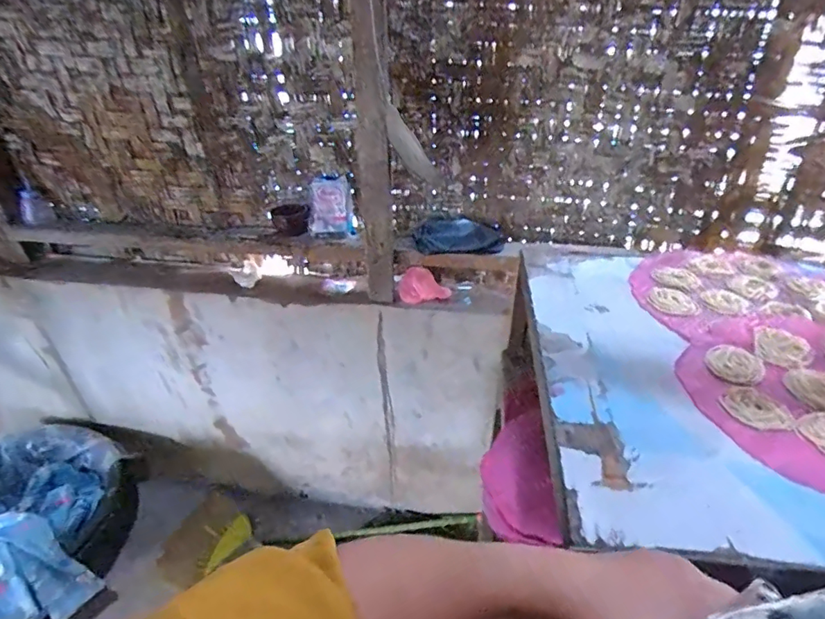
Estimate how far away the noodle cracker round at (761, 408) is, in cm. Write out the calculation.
Opposite edges: (726, 390), (792, 429)
Actual span ~ 9.1 cm
Span in pixels = sqrt((792 - 726)**2 + (429 - 390)**2) = 77 px
Focal length ~ 500 px
Distance = focal length * actual span / span in pixels = 500 * 9.1 / 77 = 59.1 cm
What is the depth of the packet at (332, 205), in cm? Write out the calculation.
Opposite edges: (332, 177), (332, 234)
Actual span ~ 13.4 cm
Span in pixels = 234 - 177 = 57 px
Distance = focal length * actual span / span in pixels = 500 * 13.4 / 57 = 117.5 cm
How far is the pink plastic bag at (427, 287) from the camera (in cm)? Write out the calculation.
Opposite edges: (396, 289), (451, 290)
Actual span ~ 12.9 cm
Span in pixels = sqrt((451 - 396)**2 + (290 - 289)**2) = 55 px
Distance = focal length * actual span / span in pixels = 500 * 12.9 / 55 = 117.3 cm
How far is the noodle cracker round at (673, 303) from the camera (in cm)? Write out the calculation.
Opposite edges: (646, 298), (700, 309)
Actual span ~ 8.5 cm
Span in pixels = sqrt((700 - 646)**2 + (309 - 298)**2) = 55 px
Distance = focal length * actual span / span in pixels = 500 * 8.5 / 55 = 77.3 cm
